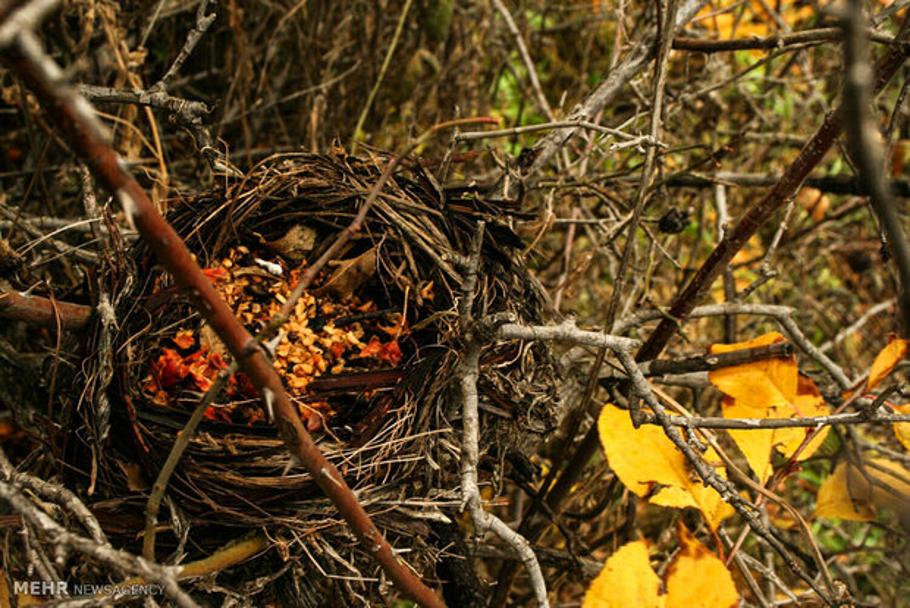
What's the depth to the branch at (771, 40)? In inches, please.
About 13.8 in
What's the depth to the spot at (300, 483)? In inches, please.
About 11.1 in
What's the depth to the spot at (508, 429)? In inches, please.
About 12.7 in
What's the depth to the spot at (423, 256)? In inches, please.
About 13.0 in
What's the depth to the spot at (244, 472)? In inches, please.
About 11.4 in
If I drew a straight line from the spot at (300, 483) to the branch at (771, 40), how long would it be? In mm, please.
About 231 mm
